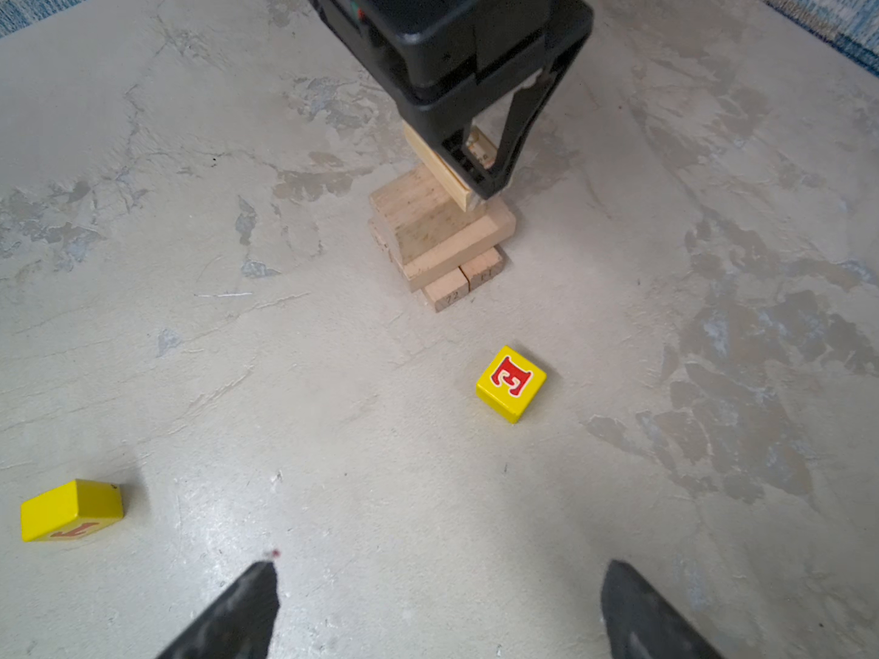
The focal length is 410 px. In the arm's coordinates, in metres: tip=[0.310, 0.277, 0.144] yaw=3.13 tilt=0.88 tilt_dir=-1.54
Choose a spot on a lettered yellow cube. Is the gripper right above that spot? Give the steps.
Lettered yellow cube: pixel (509, 383)
Going straight down, the gripper lands at: (447, 567)
Gap right in the picture ≈ 0.035 m
Gap up in the picture ≈ 0.085 m
Picture right, in the arm's axes = (cos(yaw), sin(yaw)) = (cos(3.13), sin(3.13)) = (-1.000, 0.012)
Picture up, in the arm's axes = (-sin(yaw), cos(yaw)) = (-0.012, -1.000)
Move = gap right · picture right + gap up · picture up = 0.035 · (-1.000, 0.012) + 0.085 · (-0.012, -1.000) = (-0.036, -0.085) m
Goal = tip + move = (0.310, 0.277) + (-0.036, -0.085) = (0.274, 0.192) m
Distance to move = √((-0.036)² + (-0.085)²) = 0.092 m
Lined up (within 0.02 m)? 0.092 ≥ 0.02, so no
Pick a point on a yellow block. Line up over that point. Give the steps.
Yellow block: pixel (64, 514)
Going straight down, the gripper lands at: (447, 567)
Gap right in the picture ≈ -0.188 m
Gap up in the picture ≈ 0.023 m
Picture right, in the arm's axes = (cos(yaw), sin(yaw)) = (cos(3.13), sin(3.13)) = (-1.000, 0.012)
Picture up, in the arm's axes = (-sin(yaw), cos(yaw)) = (-0.012, -1.000)
Move = gap right · picture right + gap up · picture up = -0.188 · (-1.000, 0.012) + 0.023 · (-0.012, -1.000) = (0.188, -0.025) m
Goal = tip + move = (0.310, 0.277) + (0.188, -0.025) = (0.498, 0.252) m
Distance to move = √(0.188² + (-0.025)²) = 0.190 m
Lined up to begin with (within 0.02 m)? 0.190 ≥ 0.02, so no
